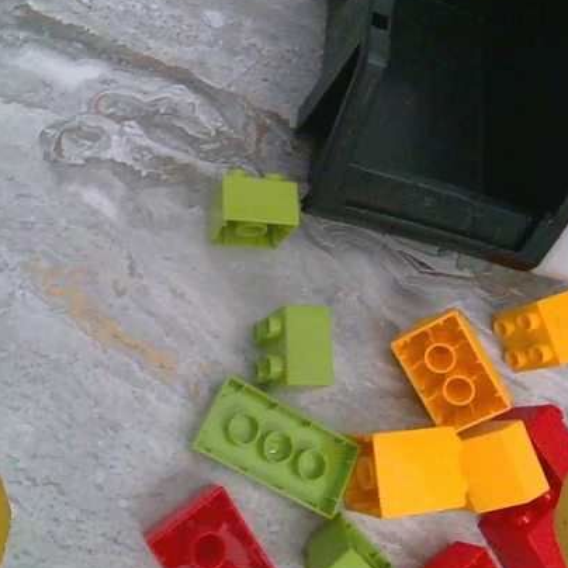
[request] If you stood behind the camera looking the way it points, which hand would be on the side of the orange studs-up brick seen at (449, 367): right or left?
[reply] Right
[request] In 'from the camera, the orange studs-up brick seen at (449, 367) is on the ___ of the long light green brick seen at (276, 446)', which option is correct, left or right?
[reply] Right
